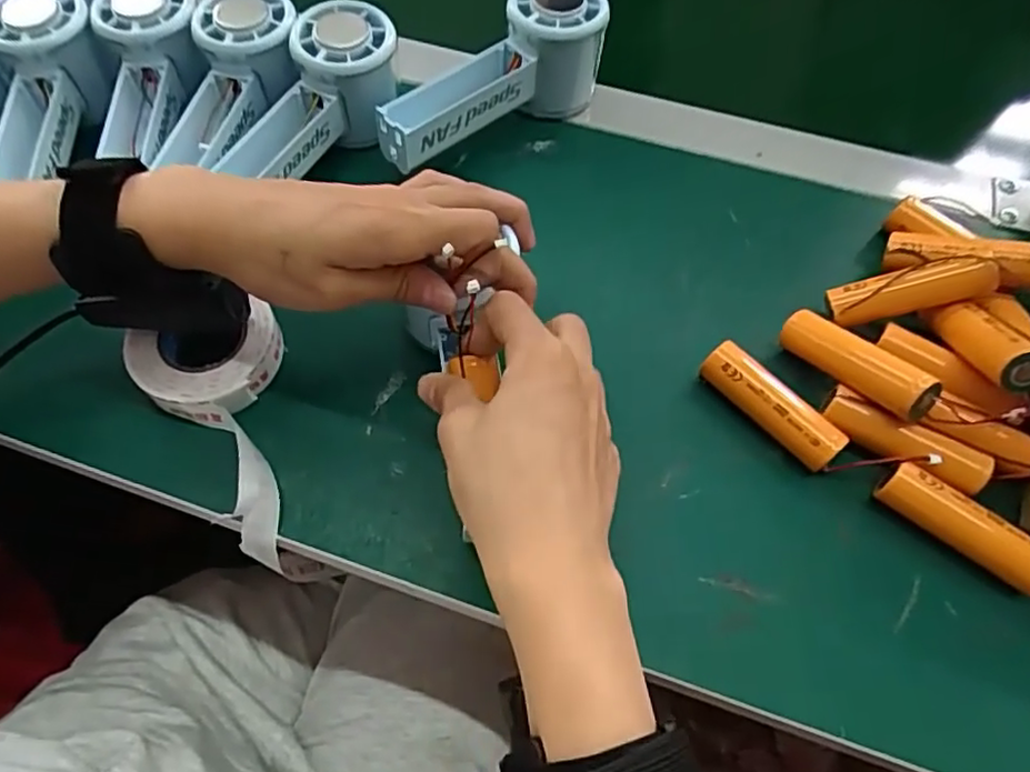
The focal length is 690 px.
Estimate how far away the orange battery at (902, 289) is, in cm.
34.2
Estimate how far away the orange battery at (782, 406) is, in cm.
32.8
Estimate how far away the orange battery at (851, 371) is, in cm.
32.1
